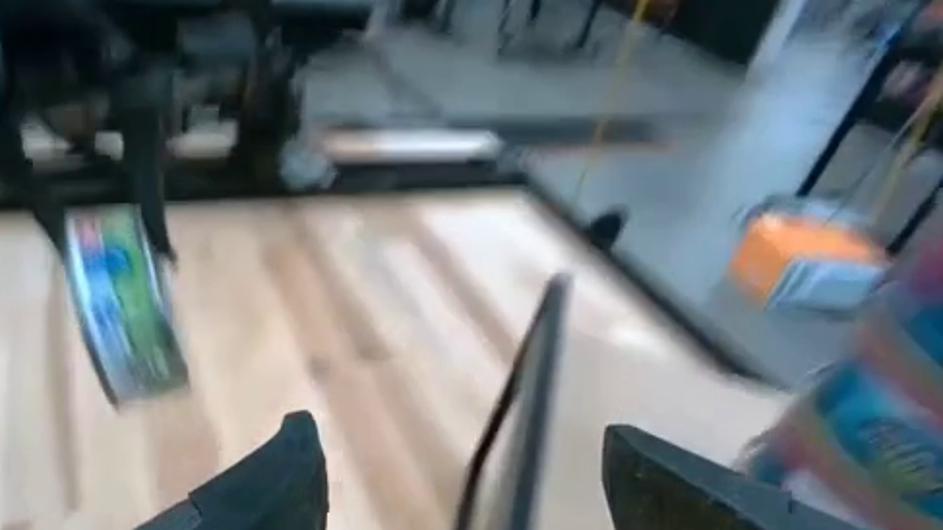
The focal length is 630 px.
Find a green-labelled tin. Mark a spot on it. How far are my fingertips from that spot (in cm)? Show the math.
Where the fingertips would meet: at (474, 444), depth: about 10.9 cm
Green-labelled tin: at (119, 277), depth: about 27.1 cm
Ahead = object depth - fingertip depth = 27.1 - 10.9 = 16.2 cm
Right of the fingertips: about -13.8 cm
Down from the fingertips: about -4.5 cm
Distance = sqrt(ahead^2 + right^2 + down^2) = sqrt(16.2^2 + (-13.8)^2 + (-4.5)^2) = 21.8 cm
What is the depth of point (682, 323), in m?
0.684
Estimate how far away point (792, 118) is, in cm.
472.8
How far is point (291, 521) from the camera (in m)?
0.084
